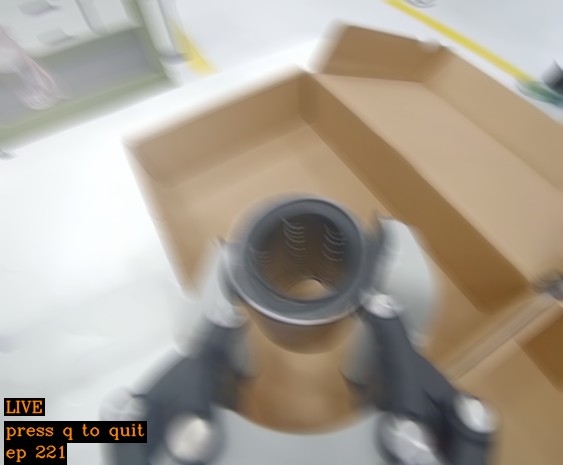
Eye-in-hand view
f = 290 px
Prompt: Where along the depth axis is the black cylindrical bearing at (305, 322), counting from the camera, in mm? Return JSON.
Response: {"answer_mm": 95}

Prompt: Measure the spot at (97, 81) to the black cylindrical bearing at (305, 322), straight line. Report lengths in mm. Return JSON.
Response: {"answer_mm": 1001}

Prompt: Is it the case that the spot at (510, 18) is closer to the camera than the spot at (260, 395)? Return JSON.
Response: {"answer": false}

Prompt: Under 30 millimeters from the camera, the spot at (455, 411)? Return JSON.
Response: {"answer": false}

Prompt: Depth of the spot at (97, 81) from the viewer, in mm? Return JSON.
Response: {"answer_mm": 830}

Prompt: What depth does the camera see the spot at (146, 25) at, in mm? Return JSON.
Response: {"answer_mm": 688}

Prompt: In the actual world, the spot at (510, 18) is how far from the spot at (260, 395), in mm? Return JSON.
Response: {"answer_mm": 2435}

